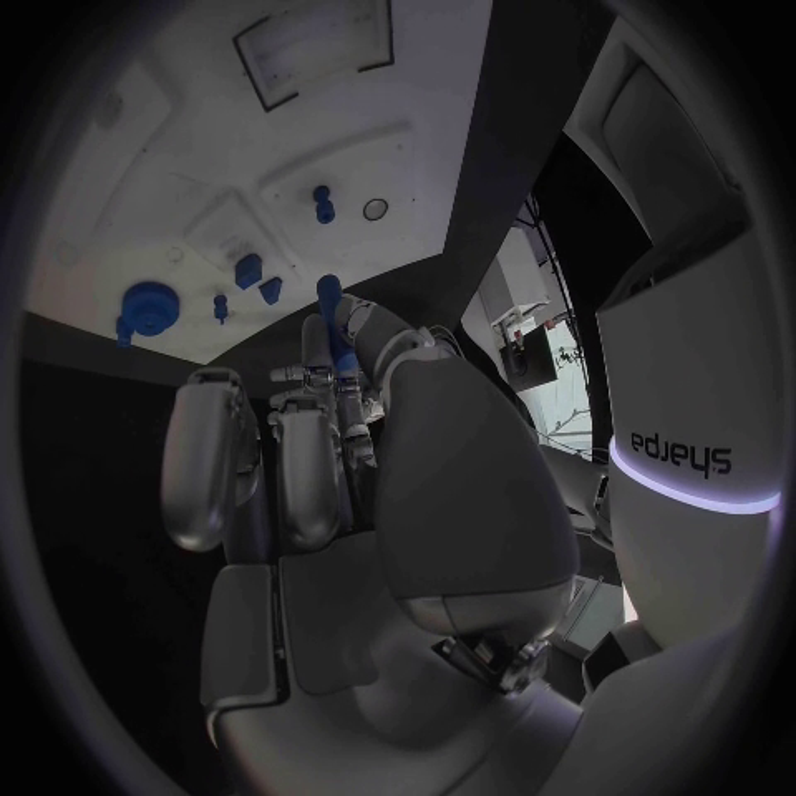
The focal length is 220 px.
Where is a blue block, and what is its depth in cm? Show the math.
Position in the image: (249, 269)
Opposite edges: (248, 254), (248, 286)
Span in the image = 286 - 254 = 32 px
True span ≈ 2.3 cm
Distance = focal length · true span / span in the image = 220 · 2.3 / 32 = 15.8 cm
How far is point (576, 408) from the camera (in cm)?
297.7
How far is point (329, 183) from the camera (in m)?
0.131
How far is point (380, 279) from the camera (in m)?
0.289
